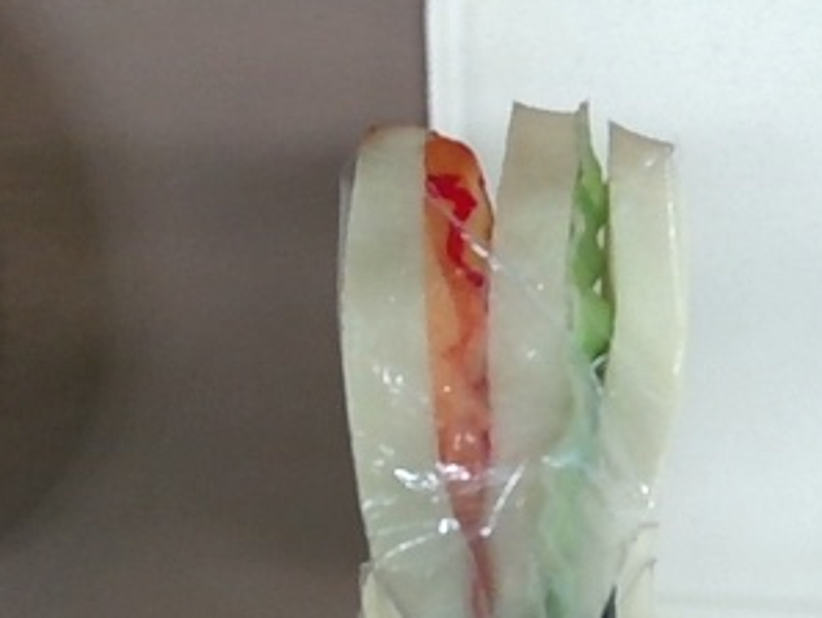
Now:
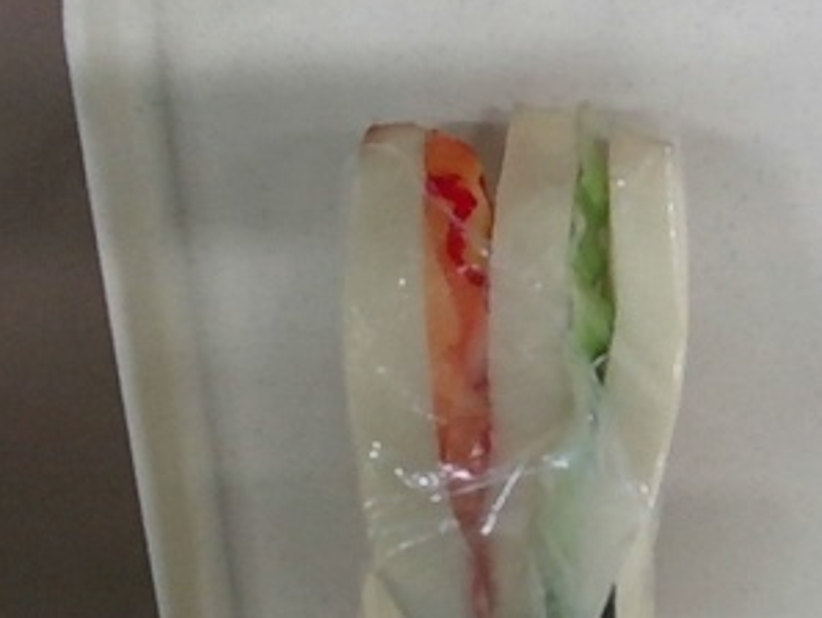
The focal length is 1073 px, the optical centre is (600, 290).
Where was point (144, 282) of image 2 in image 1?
hidden
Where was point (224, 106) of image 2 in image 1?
[499, 51]
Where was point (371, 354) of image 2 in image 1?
moved
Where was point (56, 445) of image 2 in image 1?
hidden
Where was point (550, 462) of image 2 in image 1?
moved
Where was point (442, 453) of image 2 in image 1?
moved
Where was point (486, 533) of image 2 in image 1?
moved
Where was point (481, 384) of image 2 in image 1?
moved
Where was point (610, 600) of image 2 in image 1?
on the gripper
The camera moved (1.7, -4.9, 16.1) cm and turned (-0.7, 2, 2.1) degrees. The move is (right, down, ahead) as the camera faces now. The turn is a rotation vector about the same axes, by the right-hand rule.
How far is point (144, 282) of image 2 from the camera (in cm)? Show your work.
Same point in image 1: hidden, so can't triangulate
Estimated depth ≈ 19.4 cm
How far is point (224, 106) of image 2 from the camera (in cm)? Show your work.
Same point in image 1: (499, 51)
Lens distortion: small
Without the rotation = (499, 51) rotated by (0.7, -2, -2.1) degrees = (452, 41)
Shift in x = 452 - 224 = 228 px
Pixels from centre = 452 - 600 = -148 px
Depth = (focal length × move right - pixels from centre × move ahead) / shift = (1073 × 1.7 - (-148) × 16.1) / 228 = (1824.1 - (-2382.8)) / 228 = 4206.9 / 228 = 18.5 cm
